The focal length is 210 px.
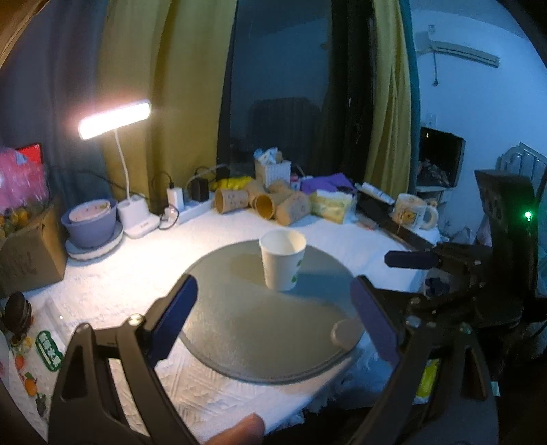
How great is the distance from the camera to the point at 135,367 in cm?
4.3

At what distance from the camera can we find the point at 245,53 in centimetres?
57.8

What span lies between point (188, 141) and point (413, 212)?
664mm

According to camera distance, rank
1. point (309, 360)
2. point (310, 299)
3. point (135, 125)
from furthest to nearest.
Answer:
point (135, 125) → point (310, 299) → point (309, 360)

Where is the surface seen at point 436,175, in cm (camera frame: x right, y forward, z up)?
(135.7, 131.0, 38.3)

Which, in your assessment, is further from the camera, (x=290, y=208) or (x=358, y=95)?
(x=358, y=95)

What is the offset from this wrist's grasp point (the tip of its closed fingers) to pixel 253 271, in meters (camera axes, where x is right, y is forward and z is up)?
(-0.034, 0.243, -0.055)

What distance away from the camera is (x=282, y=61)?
716 millimetres

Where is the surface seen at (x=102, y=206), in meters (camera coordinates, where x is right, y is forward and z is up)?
(-0.430, 0.402, 0.039)

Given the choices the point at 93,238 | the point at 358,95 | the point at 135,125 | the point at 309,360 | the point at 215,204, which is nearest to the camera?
the point at 309,360

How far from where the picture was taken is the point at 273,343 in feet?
0.79

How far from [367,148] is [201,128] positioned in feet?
3.16

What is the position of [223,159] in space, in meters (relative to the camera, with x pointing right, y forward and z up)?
(-0.167, 0.679, 0.214)

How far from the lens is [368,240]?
1.564 ft

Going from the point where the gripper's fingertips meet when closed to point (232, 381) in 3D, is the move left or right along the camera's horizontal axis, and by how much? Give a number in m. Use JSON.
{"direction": "left", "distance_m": 0.045}

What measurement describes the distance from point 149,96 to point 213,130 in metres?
0.22

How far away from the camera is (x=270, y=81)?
72.4cm

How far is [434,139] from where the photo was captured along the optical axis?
135.6 centimetres

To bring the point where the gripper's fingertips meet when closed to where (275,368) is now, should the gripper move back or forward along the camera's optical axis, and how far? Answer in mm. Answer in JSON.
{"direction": "forward", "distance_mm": 76}

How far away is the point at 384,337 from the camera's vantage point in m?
0.07

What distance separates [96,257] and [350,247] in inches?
22.88

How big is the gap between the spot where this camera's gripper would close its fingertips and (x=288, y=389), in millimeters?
166

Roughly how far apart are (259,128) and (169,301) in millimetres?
816

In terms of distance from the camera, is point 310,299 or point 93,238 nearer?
point 310,299

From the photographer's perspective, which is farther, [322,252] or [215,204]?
[215,204]

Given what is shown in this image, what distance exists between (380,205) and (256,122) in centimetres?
55.1

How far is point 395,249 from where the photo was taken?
43.9 centimetres
